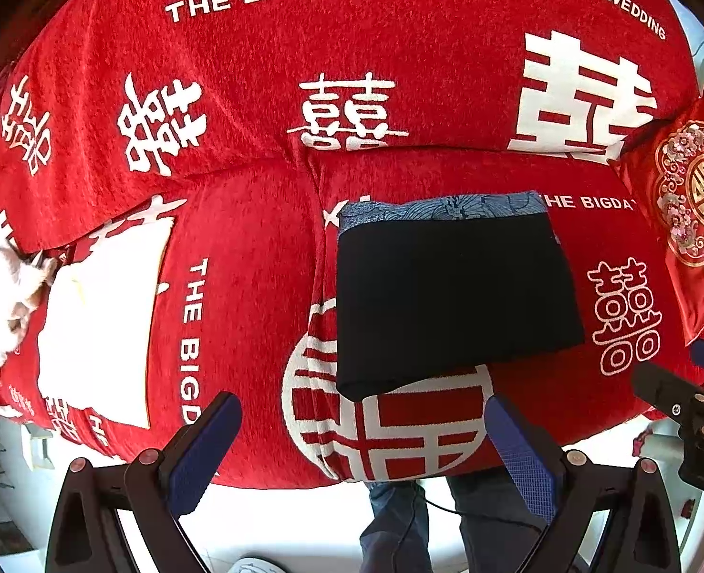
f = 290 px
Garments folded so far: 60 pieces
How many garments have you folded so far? 60 pieces
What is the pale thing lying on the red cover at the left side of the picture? It is a flat, folded piece of white or cream cloth.
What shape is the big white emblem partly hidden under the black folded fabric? The emblem is round.
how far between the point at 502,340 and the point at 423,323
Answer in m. 0.082 m.
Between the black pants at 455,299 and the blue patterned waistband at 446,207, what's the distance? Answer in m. 0.110 m.
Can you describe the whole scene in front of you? I see a sofa covered in red plush fabric with white Chinese characters and English lettering. A folded black cloth item with a blue patterned edge and a folded pale cloth lie on it. Two dark gripper fingers with blue pads reach in from the bottom, and someone's legs are visible below the sofa.
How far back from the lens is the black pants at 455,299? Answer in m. 0.277 m.
